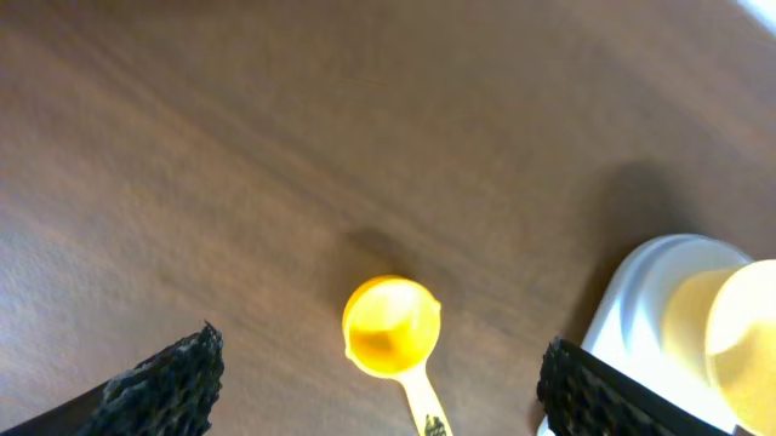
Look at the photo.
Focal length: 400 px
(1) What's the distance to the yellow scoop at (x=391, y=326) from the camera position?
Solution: approx. 28.0cm
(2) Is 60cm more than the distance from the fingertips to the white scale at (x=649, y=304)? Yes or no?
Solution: yes
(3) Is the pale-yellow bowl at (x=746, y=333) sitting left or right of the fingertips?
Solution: right
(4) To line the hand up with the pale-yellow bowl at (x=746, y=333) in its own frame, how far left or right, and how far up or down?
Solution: right by 28.6cm, then down by 14.7cm
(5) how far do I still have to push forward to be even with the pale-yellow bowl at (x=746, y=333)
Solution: approx. 16.9cm
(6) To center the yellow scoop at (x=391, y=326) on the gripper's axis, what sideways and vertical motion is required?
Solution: right by 0.2cm, then down by 12.0cm
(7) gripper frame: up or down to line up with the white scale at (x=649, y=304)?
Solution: down
